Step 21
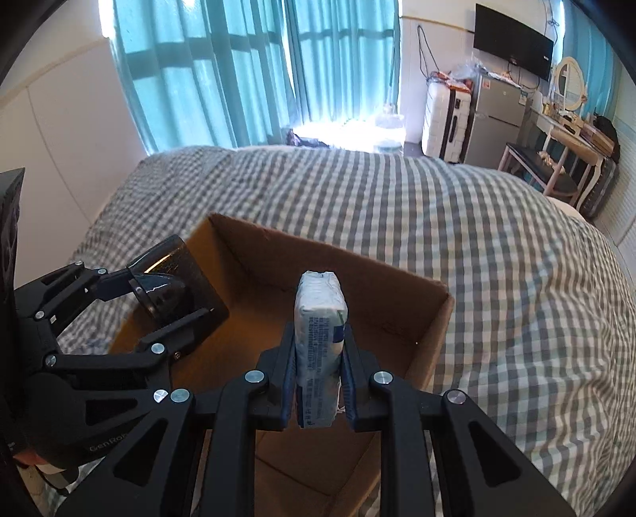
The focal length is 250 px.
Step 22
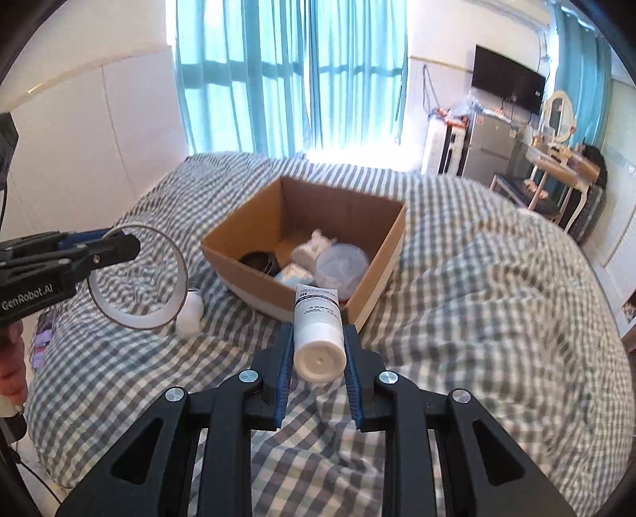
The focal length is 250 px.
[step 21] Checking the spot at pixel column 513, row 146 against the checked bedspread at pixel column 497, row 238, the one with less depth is the checked bedspread at pixel column 497, row 238.
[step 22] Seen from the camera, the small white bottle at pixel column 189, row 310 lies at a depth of 31 cm.
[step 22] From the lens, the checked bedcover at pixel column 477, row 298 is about 24 cm away.
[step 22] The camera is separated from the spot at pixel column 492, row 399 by 15 cm.
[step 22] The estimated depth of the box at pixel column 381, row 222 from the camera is 35 cm.
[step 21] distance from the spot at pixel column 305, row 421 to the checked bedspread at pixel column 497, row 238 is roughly 26 cm
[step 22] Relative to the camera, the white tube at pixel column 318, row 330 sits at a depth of 10 cm.
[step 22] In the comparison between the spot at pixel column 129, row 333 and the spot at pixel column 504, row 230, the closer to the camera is the spot at pixel column 129, row 333.
